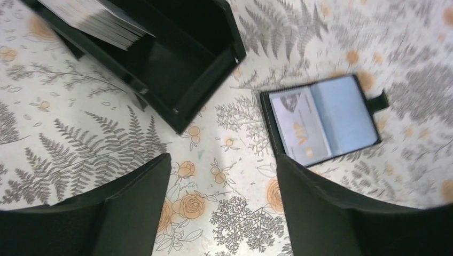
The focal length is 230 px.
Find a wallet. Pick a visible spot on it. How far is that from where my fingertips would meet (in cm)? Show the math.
Where the fingertips would meet: at (224, 159), depth ≈ 14.9 cm
Wallet: at (318, 113), depth ≈ 29.1 cm
Forward = object depth − fingertip depth = 29.1 − 14.9 = 14.2 cm
Right of the fingertips ≈ 11.8 cm
Down from the fingertips ≈ -4.1 cm
Total distance = √(forward² + right² + down²) = √(14.2² + 11.8² + (-4.1)²) = 18.9 cm
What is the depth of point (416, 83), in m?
0.351
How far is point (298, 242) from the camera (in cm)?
10.7
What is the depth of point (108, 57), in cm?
18.0
